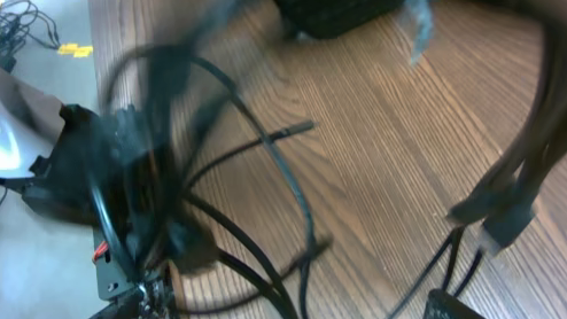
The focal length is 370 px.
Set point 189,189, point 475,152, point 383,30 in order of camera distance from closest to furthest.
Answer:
point 475,152 < point 189,189 < point 383,30

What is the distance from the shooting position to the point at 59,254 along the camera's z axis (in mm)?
1552

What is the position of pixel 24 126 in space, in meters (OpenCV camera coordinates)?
(-0.188, -0.024, 0.276)

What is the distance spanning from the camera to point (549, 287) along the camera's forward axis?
304mm

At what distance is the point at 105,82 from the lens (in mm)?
583

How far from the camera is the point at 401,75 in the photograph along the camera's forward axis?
449mm

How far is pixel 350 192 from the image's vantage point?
392 mm

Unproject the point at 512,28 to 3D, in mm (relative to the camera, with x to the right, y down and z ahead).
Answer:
(278, -159, 443)

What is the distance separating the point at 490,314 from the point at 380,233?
11.6 cm

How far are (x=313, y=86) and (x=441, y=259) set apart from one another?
255 millimetres

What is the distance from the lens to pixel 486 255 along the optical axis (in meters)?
0.328

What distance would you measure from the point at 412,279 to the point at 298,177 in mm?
158

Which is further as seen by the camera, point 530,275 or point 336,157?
point 336,157

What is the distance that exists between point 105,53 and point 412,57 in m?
0.480

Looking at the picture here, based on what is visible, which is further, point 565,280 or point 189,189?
point 189,189

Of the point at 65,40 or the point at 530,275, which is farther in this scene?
the point at 65,40

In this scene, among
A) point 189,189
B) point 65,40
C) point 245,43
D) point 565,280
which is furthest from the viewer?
point 65,40

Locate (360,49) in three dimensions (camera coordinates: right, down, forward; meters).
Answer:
(0.101, -0.143, 0.485)

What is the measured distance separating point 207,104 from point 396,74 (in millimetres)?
248

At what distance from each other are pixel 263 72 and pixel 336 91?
109 millimetres

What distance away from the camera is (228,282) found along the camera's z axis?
1.240ft

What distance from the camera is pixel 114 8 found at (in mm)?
676

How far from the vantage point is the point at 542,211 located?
334 mm
